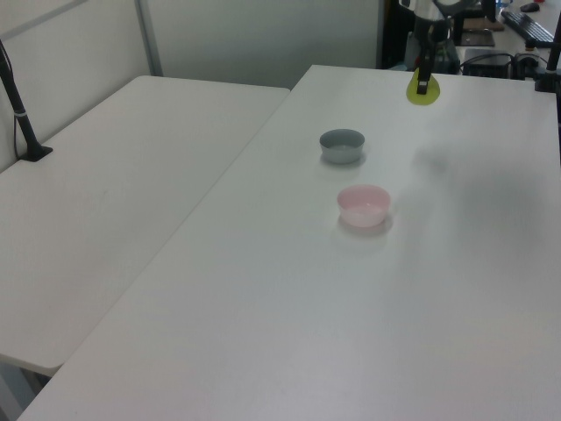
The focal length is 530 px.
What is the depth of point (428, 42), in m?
1.185
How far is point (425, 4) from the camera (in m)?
1.134
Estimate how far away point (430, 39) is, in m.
1.180
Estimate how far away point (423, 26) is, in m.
1.170
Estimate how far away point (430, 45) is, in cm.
118.8
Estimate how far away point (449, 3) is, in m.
1.007
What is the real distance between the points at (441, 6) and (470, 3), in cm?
5.4
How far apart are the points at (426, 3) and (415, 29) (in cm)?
7.3
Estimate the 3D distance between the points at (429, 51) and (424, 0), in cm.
11.4
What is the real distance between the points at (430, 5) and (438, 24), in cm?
5.0
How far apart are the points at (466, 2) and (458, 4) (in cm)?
1.5
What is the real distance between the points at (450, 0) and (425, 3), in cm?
13.8
